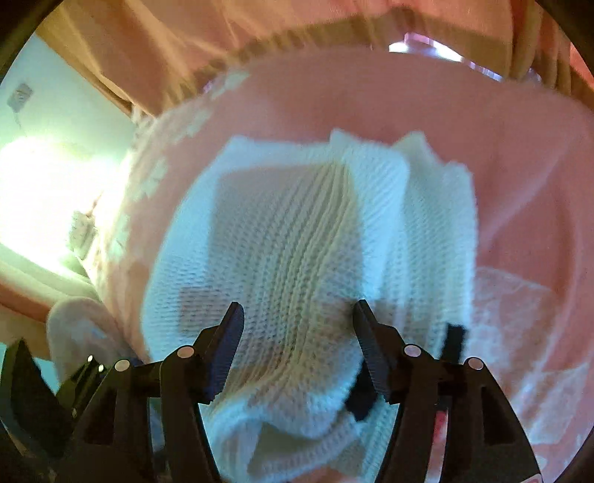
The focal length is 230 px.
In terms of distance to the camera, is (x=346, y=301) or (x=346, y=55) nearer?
(x=346, y=301)

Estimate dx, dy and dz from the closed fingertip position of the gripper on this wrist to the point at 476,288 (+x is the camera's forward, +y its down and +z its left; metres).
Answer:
(0.007, -0.005, -0.139)

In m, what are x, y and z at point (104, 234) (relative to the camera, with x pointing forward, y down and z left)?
(0.482, -0.038, 0.555)

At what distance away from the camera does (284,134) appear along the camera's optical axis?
309 millimetres

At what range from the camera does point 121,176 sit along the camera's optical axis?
567 millimetres

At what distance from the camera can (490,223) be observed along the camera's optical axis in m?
0.14

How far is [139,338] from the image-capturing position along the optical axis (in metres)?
0.29

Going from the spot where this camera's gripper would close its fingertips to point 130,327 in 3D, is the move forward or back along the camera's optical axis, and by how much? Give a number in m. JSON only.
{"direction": "forward", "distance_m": 0.176}

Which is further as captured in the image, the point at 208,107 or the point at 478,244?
the point at 208,107

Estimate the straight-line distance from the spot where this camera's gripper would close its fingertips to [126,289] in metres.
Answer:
0.40

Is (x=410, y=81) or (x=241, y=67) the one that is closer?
(x=410, y=81)

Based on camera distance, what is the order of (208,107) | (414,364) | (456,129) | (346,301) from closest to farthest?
1. (414,364)
2. (346,301)
3. (456,129)
4. (208,107)

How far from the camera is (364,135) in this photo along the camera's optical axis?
0.24 meters

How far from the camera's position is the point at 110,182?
603 millimetres

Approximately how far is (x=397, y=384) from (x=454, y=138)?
243 millimetres

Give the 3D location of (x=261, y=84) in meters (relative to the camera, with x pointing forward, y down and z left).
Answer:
(0.389, -0.345, 0.077)

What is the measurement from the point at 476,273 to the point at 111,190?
92.1 centimetres

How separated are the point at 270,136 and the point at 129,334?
410 millimetres

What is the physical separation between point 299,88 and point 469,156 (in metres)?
0.31

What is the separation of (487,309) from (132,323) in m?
0.48

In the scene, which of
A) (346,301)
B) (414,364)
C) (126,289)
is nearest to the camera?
(414,364)

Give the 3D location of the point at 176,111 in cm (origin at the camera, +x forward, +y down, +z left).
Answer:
(46.9, -36.5, 32.4)

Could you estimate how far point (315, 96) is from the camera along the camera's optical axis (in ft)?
1.03

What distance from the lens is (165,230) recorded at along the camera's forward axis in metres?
0.34

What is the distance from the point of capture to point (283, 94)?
1.162 feet

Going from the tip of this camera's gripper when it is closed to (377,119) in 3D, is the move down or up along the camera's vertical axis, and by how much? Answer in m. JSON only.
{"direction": "up", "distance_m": 0.195}

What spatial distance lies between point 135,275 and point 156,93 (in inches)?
17.88
